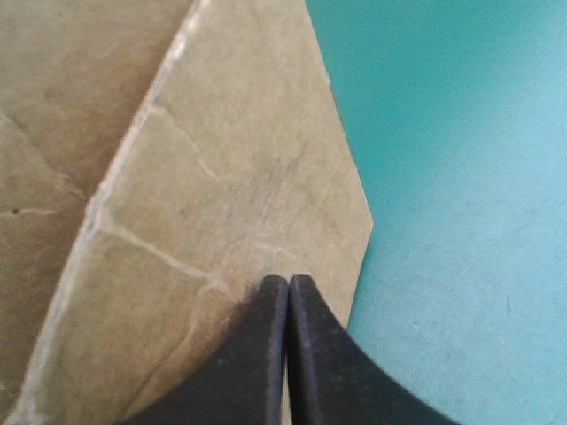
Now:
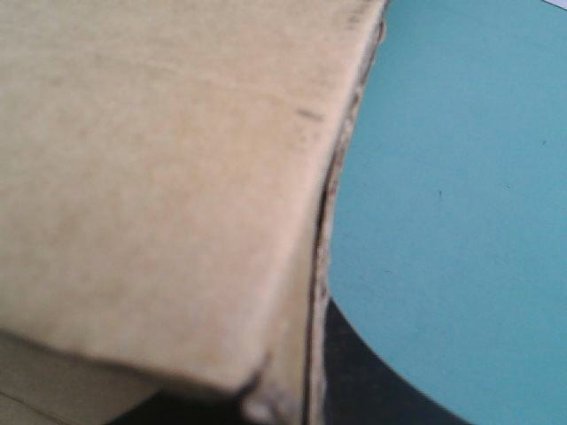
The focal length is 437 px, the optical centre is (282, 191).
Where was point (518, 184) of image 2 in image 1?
out of view
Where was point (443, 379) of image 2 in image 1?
out of view
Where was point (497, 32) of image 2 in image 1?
out of view
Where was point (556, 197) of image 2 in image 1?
out of view
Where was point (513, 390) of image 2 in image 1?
out of view
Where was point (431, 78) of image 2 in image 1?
out of view
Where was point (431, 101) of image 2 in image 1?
out of view
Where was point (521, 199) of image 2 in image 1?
out of view
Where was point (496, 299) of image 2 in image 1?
out of view
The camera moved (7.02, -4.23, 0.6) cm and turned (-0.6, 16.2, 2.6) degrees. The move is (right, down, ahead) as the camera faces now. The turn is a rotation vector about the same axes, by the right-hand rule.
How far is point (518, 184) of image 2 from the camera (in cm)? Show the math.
In image 1: out of view, so can't triangulate
Depth ~ 29.6 cm
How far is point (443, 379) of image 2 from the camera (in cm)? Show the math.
In image 1: out of view, so can't triangulate
Depth ~ 24.1 cm
